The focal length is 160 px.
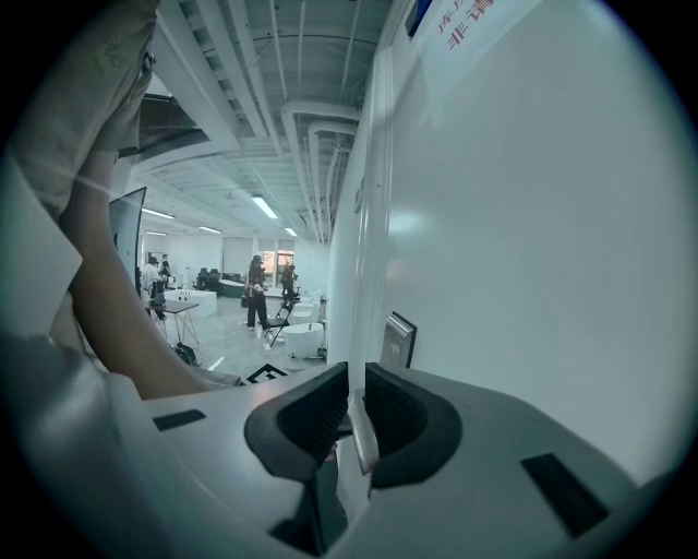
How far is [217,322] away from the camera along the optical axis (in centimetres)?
320.5

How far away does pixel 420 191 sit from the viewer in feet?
0.62

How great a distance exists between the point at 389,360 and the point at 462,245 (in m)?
0.19

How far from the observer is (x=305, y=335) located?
256.6 cm

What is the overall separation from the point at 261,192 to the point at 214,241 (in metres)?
2.44

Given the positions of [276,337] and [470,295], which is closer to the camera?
[470,295]

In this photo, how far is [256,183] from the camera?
2.20 m

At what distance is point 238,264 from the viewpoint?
3761 mm

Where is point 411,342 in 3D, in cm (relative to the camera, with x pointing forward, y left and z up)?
(19.0, -7.3, -7.1)

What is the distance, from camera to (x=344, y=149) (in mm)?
1136

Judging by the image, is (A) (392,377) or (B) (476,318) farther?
(B) (476,318)

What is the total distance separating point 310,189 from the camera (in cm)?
204.1

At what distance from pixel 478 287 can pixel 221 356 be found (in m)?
3.26

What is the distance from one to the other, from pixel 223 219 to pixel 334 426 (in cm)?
443.7

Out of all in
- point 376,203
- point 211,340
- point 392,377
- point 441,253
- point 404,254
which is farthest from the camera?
point 211,340

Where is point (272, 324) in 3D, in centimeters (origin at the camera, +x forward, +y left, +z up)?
(289.5, 151.9, -76.6)

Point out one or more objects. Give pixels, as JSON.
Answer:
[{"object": "silver door handle", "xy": [362, 440]}]

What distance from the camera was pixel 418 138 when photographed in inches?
7.23
